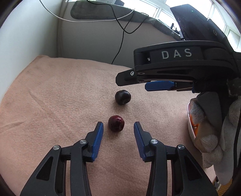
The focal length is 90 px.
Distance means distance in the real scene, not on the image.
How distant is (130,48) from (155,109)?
27.4cm

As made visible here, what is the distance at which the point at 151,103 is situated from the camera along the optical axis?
19.9cm

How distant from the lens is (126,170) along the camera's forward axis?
9.8 cm

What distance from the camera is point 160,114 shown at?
185 millimetres

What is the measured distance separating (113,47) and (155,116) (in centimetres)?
30.3

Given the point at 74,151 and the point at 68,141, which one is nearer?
the point at 74,151

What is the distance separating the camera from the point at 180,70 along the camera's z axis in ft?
0.186

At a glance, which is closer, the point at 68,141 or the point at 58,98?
the point at 68,141

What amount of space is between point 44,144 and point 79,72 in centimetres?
16.1

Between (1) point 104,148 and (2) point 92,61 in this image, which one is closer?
(1) point 104,148

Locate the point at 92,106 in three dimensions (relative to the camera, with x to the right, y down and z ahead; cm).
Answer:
(-4.3, 1.1, 14.7)

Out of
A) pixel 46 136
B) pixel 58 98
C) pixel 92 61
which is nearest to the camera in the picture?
pixel 46 136

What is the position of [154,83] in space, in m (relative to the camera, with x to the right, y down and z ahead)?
(0.066, -0.031, 0.162)

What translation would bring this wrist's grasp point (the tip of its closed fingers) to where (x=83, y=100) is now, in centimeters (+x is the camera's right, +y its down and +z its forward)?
(-5.9, -3.5, 1.8)

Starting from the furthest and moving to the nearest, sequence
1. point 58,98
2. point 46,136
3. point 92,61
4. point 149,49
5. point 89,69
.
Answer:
1. point 92,61
2. point 89,69
3. point 58,98
4. point 46,136
5. point 149,49

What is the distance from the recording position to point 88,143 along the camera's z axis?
0.251ft

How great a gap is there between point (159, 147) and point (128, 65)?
0.381 metres

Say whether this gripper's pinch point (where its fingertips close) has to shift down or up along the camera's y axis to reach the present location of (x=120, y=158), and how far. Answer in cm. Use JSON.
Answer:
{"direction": "down", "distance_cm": 4.5}

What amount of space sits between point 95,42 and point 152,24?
0.240 metres

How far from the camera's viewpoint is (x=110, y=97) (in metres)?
0.173

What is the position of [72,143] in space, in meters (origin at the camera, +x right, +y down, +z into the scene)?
(-0.061, 0.056, 0.102)

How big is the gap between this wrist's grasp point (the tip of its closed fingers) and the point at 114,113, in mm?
28

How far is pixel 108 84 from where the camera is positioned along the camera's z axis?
19.3 cm

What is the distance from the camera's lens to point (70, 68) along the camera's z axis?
0.188m

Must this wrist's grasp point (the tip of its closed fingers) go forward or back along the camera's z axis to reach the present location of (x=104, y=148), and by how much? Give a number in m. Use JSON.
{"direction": "back", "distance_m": 0.018}

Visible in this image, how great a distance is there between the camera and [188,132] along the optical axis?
0.174 m

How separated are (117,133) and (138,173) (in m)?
0.070
